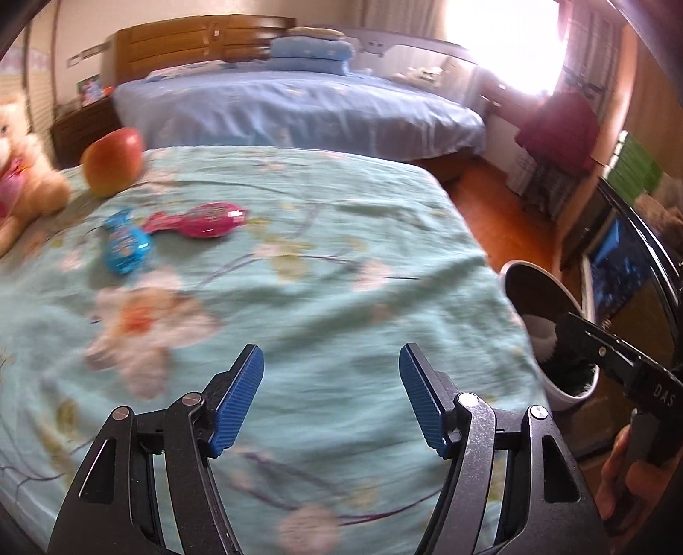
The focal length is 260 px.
How far is the spot at (295, 445) from me, looking through this camera?
A) 3.9 cm
B) 8.0 cm
C) 11.4 cm
D) 5.6 cm
C) 11.4 cm
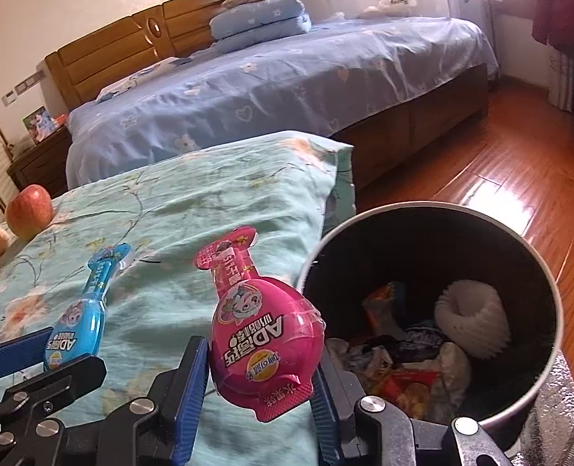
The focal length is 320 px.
How far is the spot at (317, 11) from me, looking through this camera?
A) 105.1 cm
B) 370.2 cm
C) 197.3 cm
D) 694.6 cm
C) 197.3 cm
